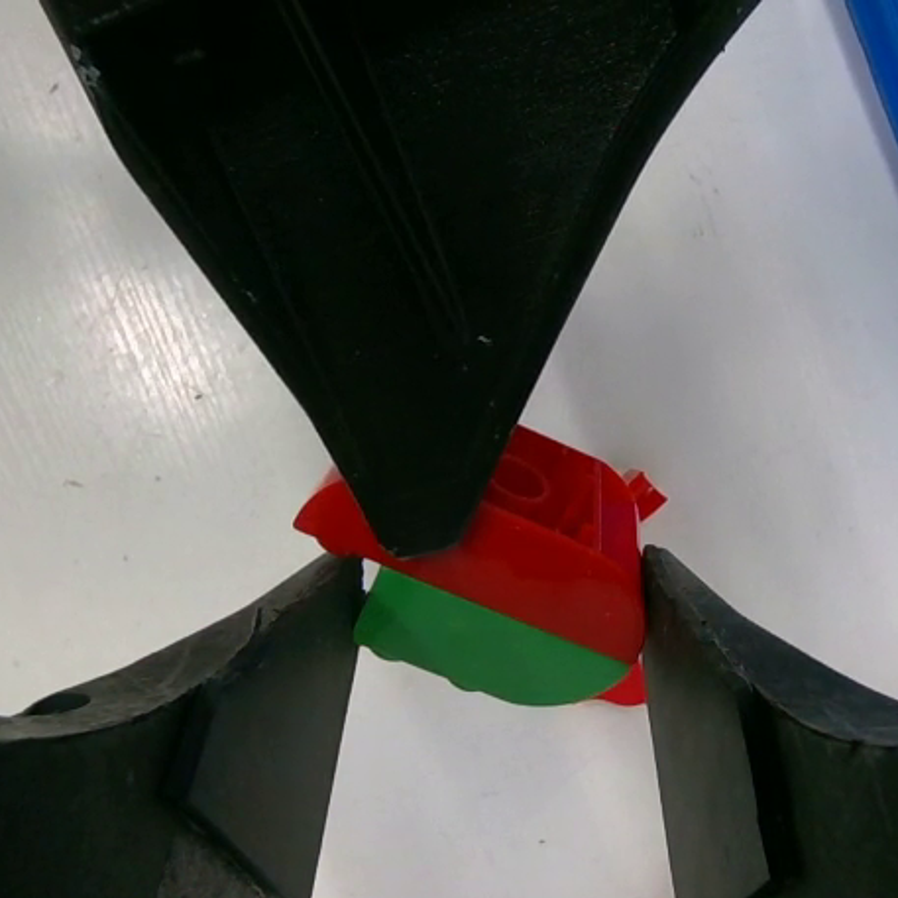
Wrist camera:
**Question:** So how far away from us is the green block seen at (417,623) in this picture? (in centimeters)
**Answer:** about 13.5 centimetres

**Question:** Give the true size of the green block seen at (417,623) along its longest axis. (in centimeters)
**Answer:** about 4.4 centimetres

